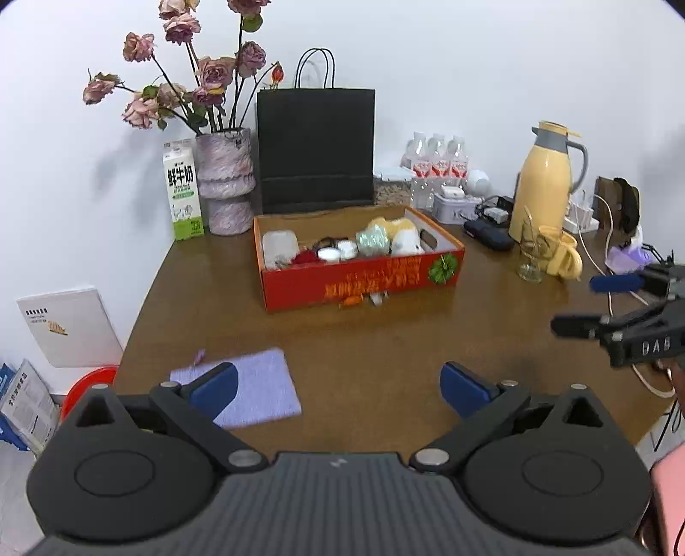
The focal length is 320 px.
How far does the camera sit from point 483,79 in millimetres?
712

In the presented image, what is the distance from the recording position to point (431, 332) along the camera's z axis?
0.427m

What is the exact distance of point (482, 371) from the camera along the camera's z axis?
1.187 feet

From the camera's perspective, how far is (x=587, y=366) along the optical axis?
0.352m

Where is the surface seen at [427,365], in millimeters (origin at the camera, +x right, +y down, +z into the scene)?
(108, 97, 374)

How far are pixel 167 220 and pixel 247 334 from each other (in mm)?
534

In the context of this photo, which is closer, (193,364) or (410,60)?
(193,364)

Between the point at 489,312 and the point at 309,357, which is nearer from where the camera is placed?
the point at 309,357

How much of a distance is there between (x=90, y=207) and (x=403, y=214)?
83.9cm

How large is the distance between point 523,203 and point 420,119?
0.349m

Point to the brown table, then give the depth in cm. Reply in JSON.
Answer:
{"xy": [385, 341], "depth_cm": 41.2}

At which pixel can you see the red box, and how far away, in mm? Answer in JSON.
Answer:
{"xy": [364, 279], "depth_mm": 471}

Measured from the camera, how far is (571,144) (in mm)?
549

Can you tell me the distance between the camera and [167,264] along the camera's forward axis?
23.31 inches

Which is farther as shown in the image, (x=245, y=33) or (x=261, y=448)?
(x=245, y=33)

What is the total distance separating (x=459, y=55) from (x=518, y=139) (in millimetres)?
337

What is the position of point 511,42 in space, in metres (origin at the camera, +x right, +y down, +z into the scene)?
(0.523, -0.742, 0.649)

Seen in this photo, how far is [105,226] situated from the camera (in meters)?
0.711

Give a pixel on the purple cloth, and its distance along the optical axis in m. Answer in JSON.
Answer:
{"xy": [253, 390], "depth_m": 0.330}

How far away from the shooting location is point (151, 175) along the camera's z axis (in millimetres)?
683
